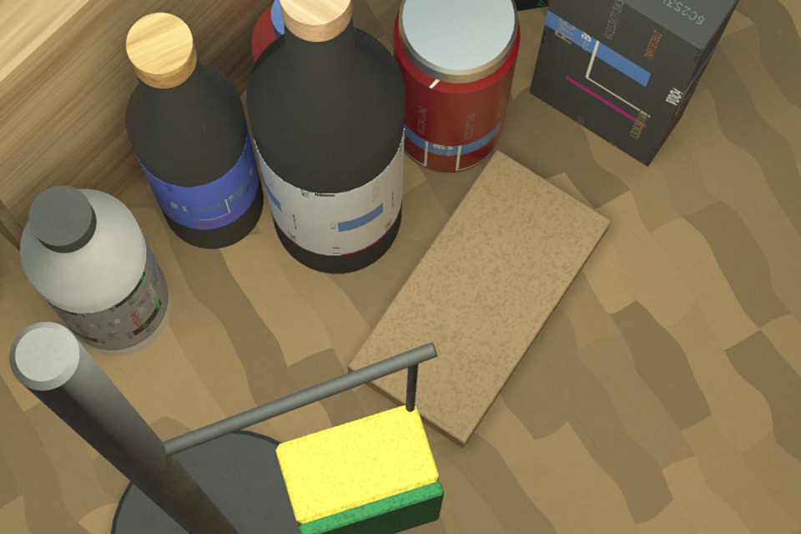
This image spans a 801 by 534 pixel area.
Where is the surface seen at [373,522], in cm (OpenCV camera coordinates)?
(-1.2, 10.9, 68.5)

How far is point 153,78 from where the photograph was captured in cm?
72.7

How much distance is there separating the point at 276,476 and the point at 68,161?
0.208 meters

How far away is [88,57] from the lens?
2.506 feet

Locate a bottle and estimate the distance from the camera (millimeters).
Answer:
(329,137), 739 millimeters

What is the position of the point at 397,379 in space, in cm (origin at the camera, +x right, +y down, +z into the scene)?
(-0.2, 6.3, 89.9)

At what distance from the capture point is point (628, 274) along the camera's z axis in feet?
3.076

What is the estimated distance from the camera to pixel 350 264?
36.23 inches

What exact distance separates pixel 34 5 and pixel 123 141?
160mm

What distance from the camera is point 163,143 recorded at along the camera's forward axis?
78.9 cm

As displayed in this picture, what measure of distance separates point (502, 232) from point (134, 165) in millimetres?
213

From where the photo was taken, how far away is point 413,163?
95.5 cm

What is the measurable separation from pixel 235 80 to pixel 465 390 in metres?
0.227

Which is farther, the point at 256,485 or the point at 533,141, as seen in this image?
the point at 533,141

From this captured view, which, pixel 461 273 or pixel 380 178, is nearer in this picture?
pixel 380 178

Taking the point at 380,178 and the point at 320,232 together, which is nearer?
the point at 380,178

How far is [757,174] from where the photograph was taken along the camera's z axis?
0.955m

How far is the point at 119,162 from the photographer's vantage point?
2.922 ft
